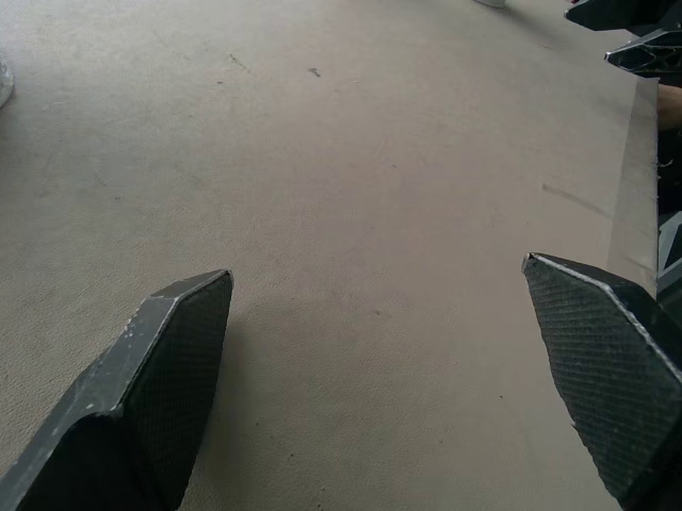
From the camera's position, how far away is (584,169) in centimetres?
20.5

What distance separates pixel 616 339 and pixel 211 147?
0.12 meters

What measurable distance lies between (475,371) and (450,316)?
1.6 centimetres

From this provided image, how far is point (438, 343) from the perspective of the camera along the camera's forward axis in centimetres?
11.2

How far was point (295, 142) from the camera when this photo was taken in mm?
149

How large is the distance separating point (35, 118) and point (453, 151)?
0.486ft

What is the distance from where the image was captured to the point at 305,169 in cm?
14.1

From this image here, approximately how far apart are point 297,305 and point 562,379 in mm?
62

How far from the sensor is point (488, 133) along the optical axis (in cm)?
19.7

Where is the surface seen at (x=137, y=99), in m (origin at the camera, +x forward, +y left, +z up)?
(0.141, 0.069, 0.053)

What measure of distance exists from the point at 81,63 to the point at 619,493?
189 millimetres

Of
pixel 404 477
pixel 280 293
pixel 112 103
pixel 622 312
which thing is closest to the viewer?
pixel 622 312

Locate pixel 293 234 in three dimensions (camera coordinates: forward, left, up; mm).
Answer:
(122, 14, 6)

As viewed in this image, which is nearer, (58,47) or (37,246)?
(37,246)

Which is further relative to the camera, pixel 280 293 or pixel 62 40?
pixel 62 40

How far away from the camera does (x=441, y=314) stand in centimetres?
11.9

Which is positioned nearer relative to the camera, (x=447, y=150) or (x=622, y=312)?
(x=622, y=312)

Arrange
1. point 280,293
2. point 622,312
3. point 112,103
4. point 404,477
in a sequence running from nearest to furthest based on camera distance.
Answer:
point 622,312 → point 404,477 → point 280,293 → point 112,103

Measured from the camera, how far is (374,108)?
180 mm

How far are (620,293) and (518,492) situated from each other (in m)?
0.05

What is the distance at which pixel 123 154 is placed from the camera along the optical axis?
0.12m

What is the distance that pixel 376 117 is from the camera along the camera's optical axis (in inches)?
6.90

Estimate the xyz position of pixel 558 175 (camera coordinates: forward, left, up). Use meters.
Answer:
(0.192, -0.100, 0.037)
